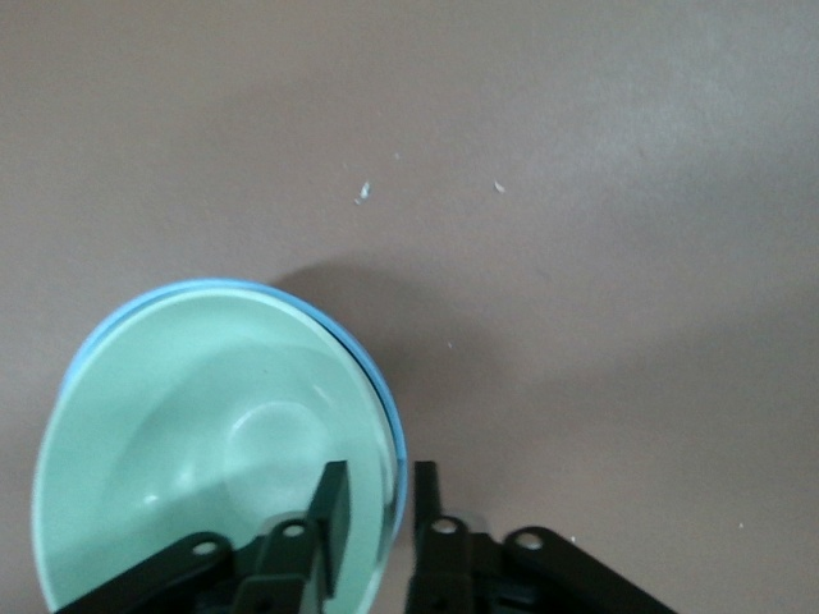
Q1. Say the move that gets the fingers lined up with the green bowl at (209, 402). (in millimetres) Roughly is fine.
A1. About 71 mm to the left and 18 mm up.

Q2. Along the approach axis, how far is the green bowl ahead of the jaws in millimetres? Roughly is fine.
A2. 37 mm forward.

